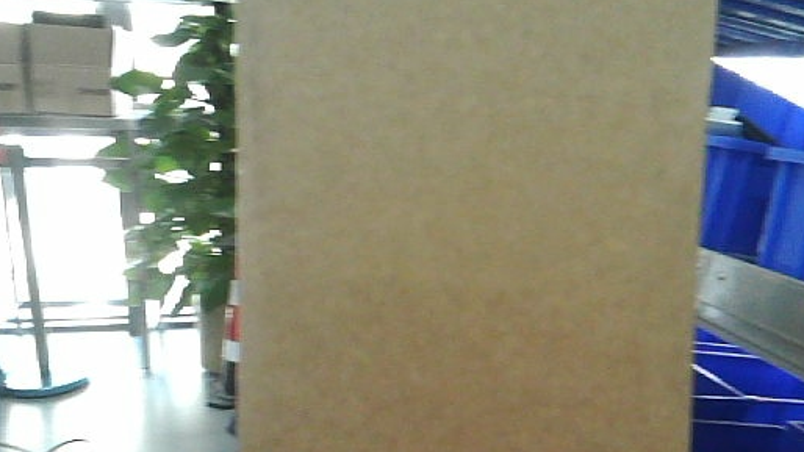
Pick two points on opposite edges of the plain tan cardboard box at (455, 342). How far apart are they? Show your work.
Actual span ≈ 5.3 cm
Edge pixels: (244, 342), (690, 342)
Span in the image = 690 − 244 = 446 px
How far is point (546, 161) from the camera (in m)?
0.114
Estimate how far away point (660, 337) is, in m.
0.083
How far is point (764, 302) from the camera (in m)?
0.935
